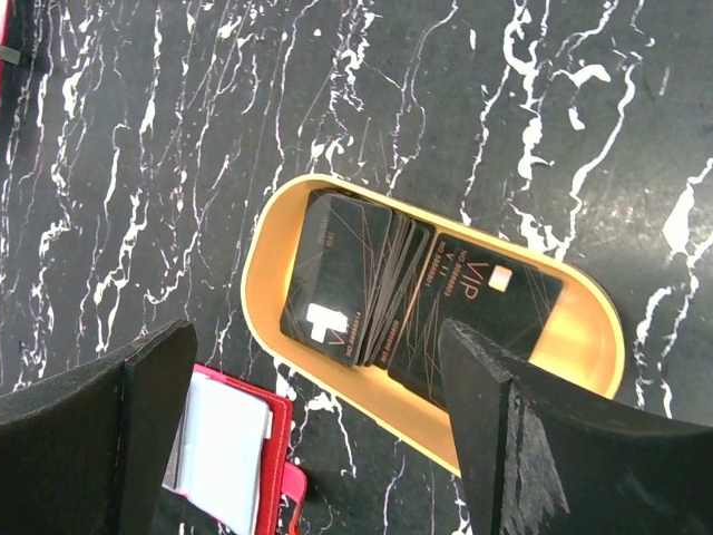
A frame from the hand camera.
> Distance from camera: which is greater, point [682, 137] or point [2, 278]?
Point [2, 278] is the more distant one.
> nearer the camera? point [267, 482] or point [6, 58]
That would be point [267, 482].
> Is the camera closer to point [607, 224] than to point [358, 418]?
Yep.
> Find the depth of point [38, 351].
0.479 m from the camera.
